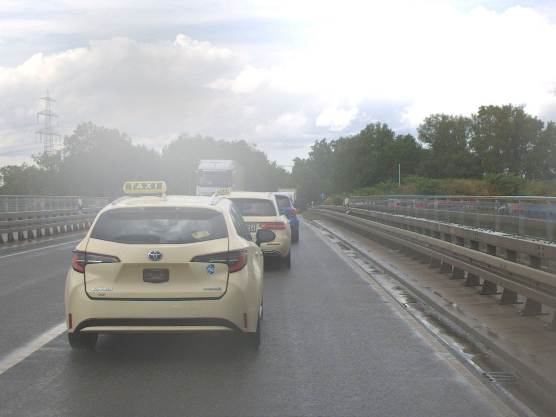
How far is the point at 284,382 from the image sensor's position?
369 inches

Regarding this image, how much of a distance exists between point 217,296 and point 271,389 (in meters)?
1.17

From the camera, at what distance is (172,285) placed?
1001cm

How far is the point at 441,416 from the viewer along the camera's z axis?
8.00 metres

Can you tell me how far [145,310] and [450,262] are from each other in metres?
11.8

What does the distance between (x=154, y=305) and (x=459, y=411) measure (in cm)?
297

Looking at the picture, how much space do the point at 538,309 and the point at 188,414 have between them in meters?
6.05

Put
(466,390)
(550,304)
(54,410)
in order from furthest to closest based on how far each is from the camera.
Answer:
(550,304) → (466,390) → (54,410)

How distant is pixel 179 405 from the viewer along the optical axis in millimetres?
8331

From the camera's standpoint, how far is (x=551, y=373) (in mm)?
9373

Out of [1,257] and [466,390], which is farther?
[1,257]

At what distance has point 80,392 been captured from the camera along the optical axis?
10030 mm

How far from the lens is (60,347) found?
415 inches

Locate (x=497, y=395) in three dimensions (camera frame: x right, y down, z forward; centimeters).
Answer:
(163, 138, 881)

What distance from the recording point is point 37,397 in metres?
8.97

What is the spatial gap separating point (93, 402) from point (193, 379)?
1.50 metres

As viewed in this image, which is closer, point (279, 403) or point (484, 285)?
point (279, 403)

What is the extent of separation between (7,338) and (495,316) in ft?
17.7

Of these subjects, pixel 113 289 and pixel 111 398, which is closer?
pixel 111 398

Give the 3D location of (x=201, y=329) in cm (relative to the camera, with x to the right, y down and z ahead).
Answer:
(-64, 101, 994)

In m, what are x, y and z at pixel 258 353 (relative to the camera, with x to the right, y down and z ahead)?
(-0.17, 1.23, 10.14)

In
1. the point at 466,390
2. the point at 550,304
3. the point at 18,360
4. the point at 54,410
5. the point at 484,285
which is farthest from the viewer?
the point at 484,285

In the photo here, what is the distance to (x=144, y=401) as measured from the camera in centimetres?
845
